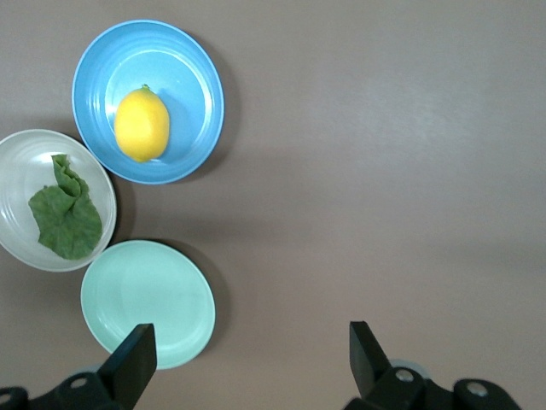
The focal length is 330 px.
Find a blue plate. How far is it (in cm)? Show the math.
Position in the image: (188, 77)
Endpoints: (148, 20), (148, 184)
Apparent size = 184 - 20 = 164 px
Actual size ~ 19.8 cm
Distance = focal length * actual size / apparent size = 330 * 19.8 / 164 = 39.8 cm
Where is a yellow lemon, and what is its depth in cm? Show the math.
Position in the image: (142, 125)
Endpoints: (126, 95), (157, 157)
Apparent size = sqrt((157 - 126)**2 + (157 - 95)**2) = 69 px
Actual size ~ 7.7 cm
Distance = focal length * actual size / apparent size = 330 * 7.7 / 69 = 36.8 cm
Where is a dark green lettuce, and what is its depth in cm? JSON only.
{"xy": [65, 214], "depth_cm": 46.1}
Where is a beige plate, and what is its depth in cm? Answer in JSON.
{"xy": [17, 171], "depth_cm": 45.7}
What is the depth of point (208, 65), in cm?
40.3
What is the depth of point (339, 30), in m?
0.396
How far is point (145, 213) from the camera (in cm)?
46.6
